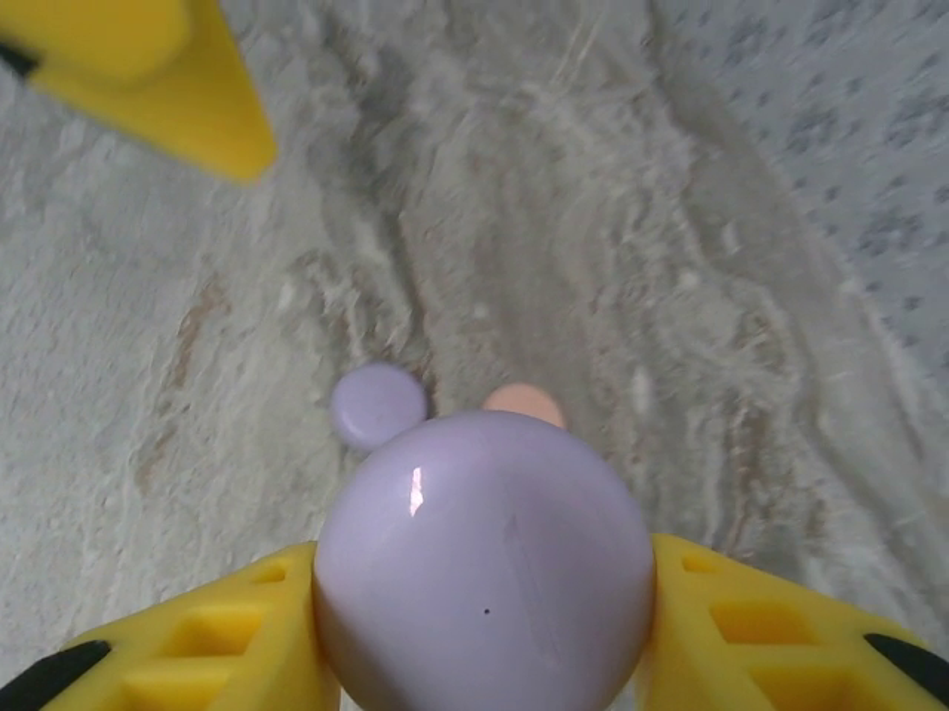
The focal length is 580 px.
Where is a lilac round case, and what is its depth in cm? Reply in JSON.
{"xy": [485, 548], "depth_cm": 7.3}
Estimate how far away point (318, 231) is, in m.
0.356
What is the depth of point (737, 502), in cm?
35.3
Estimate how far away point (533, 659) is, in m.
0.072
